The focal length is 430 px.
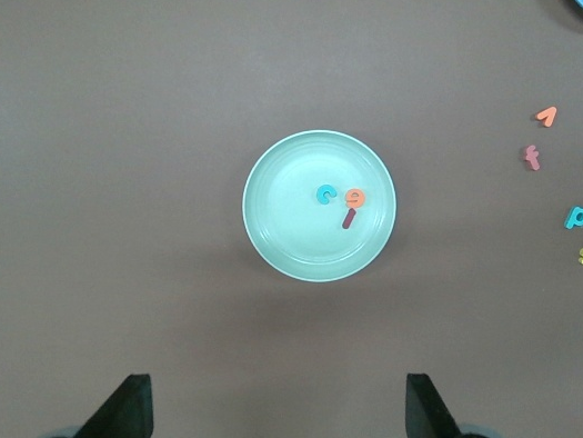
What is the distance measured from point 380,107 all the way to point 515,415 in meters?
0.49

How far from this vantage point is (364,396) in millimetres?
620

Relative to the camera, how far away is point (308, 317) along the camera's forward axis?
23.75 inches

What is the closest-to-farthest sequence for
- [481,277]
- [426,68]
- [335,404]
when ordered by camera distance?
1. [426,68]
2. [481,277]
3. [335,404]

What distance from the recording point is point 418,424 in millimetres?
131

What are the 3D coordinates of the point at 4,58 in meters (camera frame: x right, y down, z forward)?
(-0.366, -0.206, 0.561)

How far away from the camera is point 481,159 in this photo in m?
0.56

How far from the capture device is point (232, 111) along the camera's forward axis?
0.56 meters

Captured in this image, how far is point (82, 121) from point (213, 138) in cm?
17.3

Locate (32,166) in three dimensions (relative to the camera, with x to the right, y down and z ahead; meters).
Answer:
(-0.345, -0.070, 0.583)

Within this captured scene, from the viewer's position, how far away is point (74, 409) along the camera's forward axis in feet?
2.10

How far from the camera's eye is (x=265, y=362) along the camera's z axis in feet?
2.02

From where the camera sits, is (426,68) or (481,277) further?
(481,277)

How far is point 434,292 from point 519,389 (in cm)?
19.8

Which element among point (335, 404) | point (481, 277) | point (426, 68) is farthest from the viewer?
point (335, 404)

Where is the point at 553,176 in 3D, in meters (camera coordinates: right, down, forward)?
(0.349, -0.057, 0.557)

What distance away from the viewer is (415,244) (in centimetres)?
58.1

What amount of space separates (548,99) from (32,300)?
2.462 ft

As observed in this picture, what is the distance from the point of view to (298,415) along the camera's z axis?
2.064 ft

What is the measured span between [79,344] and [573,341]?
0.71 m

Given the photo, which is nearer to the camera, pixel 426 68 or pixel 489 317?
pixel 426 68

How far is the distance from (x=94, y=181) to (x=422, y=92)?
17.60 inches

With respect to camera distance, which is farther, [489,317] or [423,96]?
[489,317]
